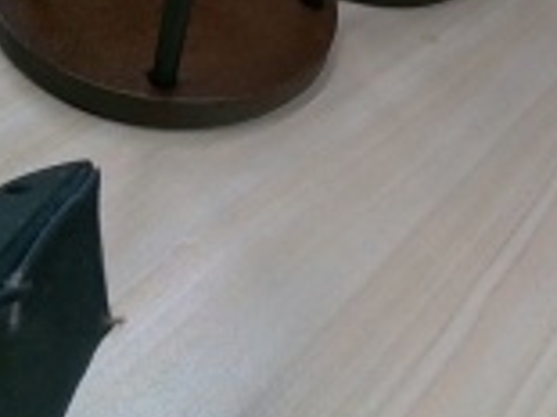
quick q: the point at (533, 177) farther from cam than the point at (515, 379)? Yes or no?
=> yes
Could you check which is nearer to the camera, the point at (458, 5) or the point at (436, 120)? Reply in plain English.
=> Between the point at (458, 5) and the point at (436, 120), the one that comes first in depth is the point at (436, 120).
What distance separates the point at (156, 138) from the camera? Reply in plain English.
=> The point at (156, 138) has a depth from the camera of 214 millimeters.
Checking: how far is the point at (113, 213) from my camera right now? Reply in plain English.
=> The image puts the point at (113, 213) at a depth of 197 millimeters.
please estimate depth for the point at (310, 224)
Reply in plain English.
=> Seen from the camera, the point at (310, 224) lies at a depth of 208 millimeters.
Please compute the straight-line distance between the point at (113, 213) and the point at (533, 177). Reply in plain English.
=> The 3D distance between the point at (113, 213) and the point at (533, 177) comes to 127 millimeters.
